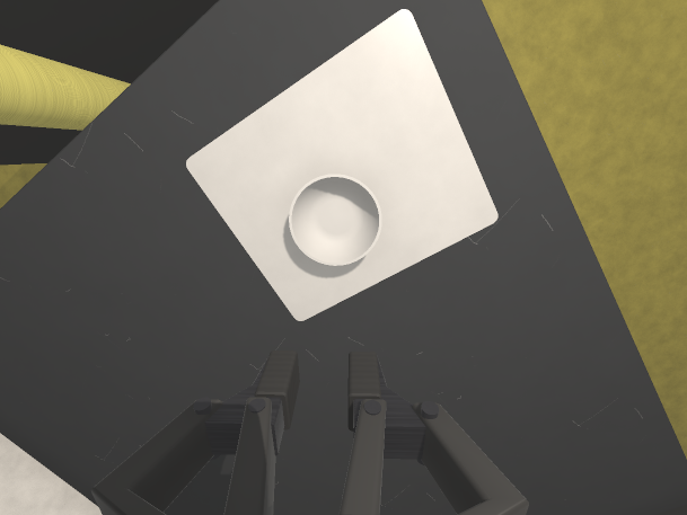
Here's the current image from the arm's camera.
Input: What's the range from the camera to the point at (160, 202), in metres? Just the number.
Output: 0.362
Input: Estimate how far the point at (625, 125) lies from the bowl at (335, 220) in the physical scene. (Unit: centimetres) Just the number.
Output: 140.2
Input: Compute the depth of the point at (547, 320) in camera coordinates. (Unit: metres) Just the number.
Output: 0.402
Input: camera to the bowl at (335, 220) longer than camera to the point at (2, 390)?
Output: nope
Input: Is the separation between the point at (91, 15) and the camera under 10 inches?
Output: nope
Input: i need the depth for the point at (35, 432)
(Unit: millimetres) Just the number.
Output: 489
